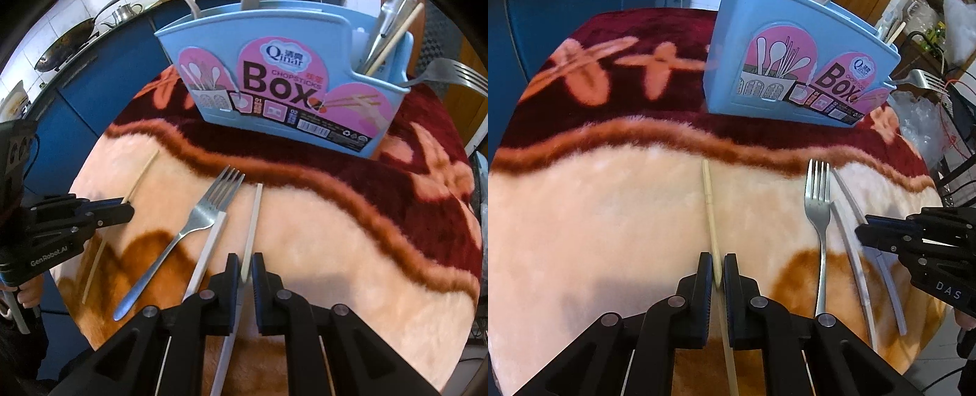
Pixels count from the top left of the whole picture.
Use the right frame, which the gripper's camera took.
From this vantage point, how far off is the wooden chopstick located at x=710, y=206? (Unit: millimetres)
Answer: 134
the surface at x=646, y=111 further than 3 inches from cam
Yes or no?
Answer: Yes.
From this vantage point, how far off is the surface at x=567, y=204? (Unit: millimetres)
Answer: 109
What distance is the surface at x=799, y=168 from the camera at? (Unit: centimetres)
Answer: 16.6
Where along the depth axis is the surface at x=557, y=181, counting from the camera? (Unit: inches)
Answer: 4.4
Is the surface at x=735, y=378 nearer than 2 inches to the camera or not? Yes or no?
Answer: No.
